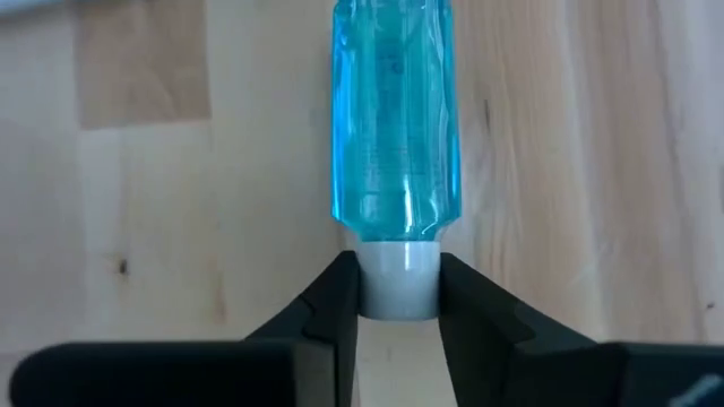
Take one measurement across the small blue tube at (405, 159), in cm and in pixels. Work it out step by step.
Real size ≈ 3.5 cm
Edge pixels: (333, 159), (459, 159)
Size in pixels = 459 - 333 = 126 px
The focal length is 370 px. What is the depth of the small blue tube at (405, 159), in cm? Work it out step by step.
Depth = focal length · real size / size in pixels = 370 · 3.5 / 126 = 10.3 cm
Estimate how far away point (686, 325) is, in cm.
12.9
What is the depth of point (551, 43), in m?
0.132
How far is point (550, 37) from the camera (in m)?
0.132
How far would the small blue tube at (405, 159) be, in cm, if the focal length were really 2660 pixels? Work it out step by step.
Depth = focal length · real size / size in pixels = 2660 · 3.5 / 126 = 73.9 cm
